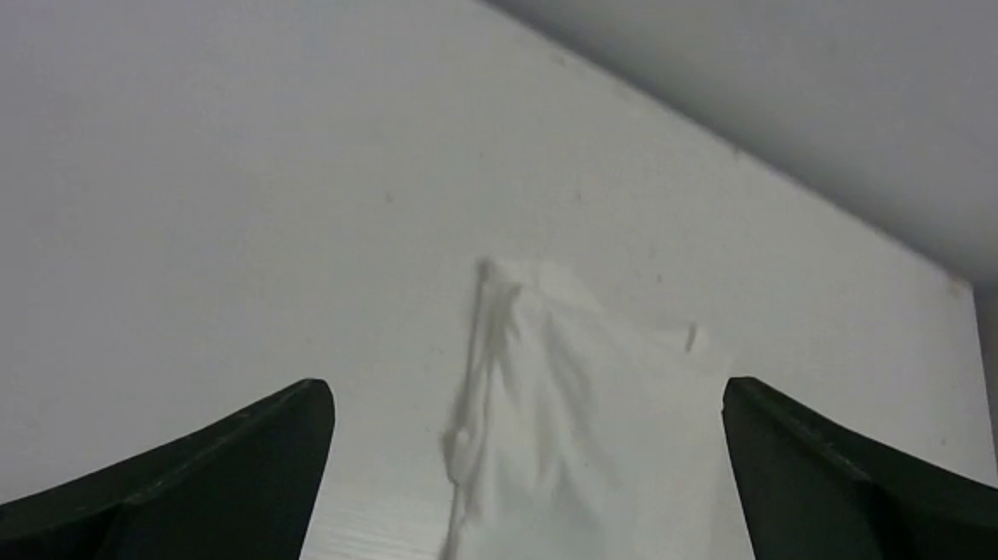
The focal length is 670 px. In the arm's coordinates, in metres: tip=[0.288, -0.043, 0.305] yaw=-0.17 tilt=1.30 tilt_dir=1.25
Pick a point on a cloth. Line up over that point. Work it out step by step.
Cloth: pixel (587, 446)
Spot straight below the gripper: (291, 510)
Error right in the image ~ 0.210 m
Error up in the image ~ 0.058 m
Image right, in the arm's axes = (cos(yaw), sin(yaw)) = (cos(-0.17), sin(-0.17)) = (0.986, -0.169)
Image up, in the arm's axes = (-sin(yaw), cos(yaw)) = (0.169, 0.986)
Move = error right * image right + error up * image up = 0.210 * (0.986, -0.169) + 0.058 * (0.169, 0.986) = (0.217, 0.022) m
Goal = tip + move = (0.288, -0.043) + (0.217, 0.022) = (0.505, -0.021) m
Distance to move = sqrt(0.217**2 + 0.022**2) = 0.218 m
Lined up before moving (within 0.02 m)? 0.218 >= 0.02, so no
